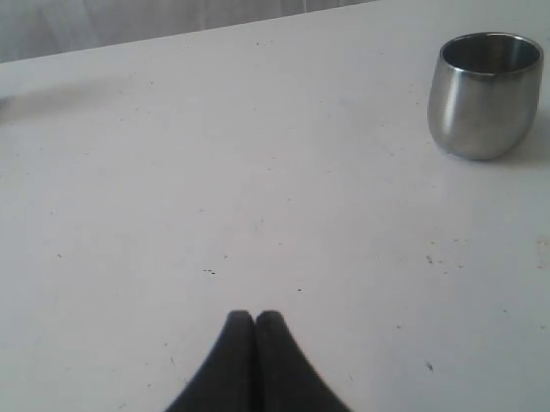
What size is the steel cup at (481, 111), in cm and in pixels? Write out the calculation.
True size ≈ 9.7 cm
Endpoints: (474, 160), (494, 33)
Apparent size = √((494 - 474)² + (160 - 33)²) = 129 px
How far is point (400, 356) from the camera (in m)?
0.253
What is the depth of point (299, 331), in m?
0.273
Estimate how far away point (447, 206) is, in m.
0.339
